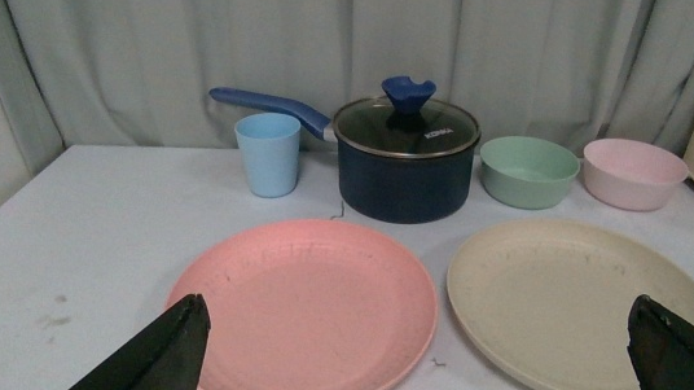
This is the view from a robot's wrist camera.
Input: How much should the hand move in the plane normal to the approach direction to point right at the pink plate at (306, 314) (m)?
Output: 0.056 metres left; 0.250 metres down.
Input: gripper pushed 0.2 metres where it points... still short of the pink plate at (306, 314)?
Output: Yes.
Input: How far must I push the gripper forward so the fingertips line up with the beige plate at (582, 306) (m)?
Output: 0.272 metres.
Input: What side-to-side motion aligns the claw with the beige plate at (582, 306) (m)?
Output: 0.191 metres right.
